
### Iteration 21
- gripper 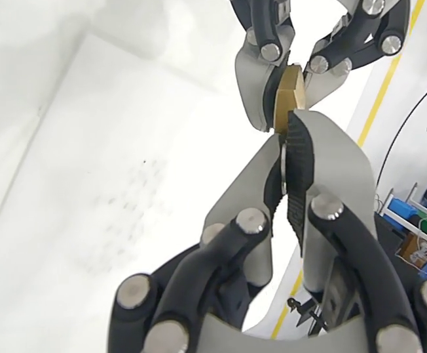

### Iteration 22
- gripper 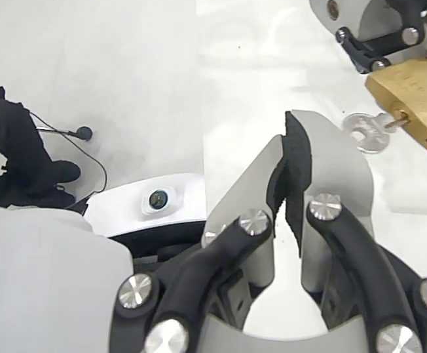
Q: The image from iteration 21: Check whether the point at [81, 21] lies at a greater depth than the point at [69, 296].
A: no
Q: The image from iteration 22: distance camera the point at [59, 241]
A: It's roughly 42.3 centimetres from the lens.
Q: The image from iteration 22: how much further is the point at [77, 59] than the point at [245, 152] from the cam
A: Just about 176.9 centimetres.
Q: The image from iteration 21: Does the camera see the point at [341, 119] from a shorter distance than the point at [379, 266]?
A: no
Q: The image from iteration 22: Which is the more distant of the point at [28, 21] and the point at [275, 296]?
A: I'd go with the point at [28, 21].
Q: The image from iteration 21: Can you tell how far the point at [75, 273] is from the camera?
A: 37.0 centimetres.
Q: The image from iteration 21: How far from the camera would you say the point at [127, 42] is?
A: Looks like 26.6 centimetres.
